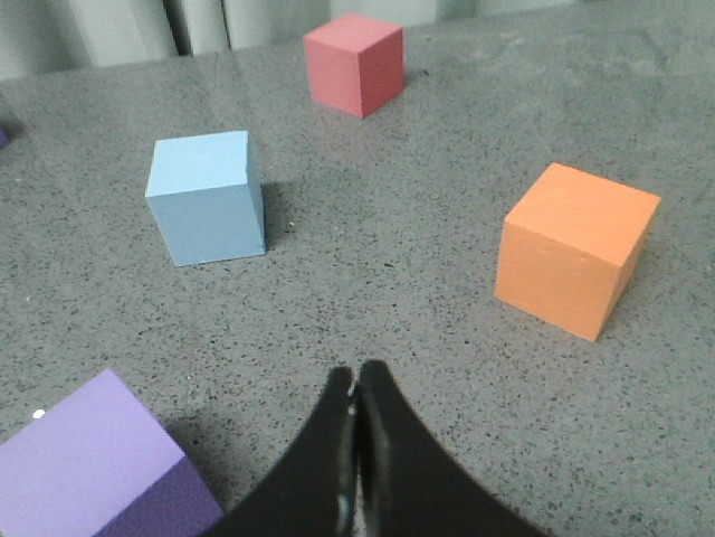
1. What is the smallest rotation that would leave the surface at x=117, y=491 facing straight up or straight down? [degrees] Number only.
1
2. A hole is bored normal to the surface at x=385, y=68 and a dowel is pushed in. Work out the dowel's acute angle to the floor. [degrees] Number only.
1
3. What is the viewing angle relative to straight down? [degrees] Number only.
44
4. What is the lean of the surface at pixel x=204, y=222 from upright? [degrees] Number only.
0
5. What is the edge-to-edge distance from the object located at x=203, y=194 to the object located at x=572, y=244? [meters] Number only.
0.147
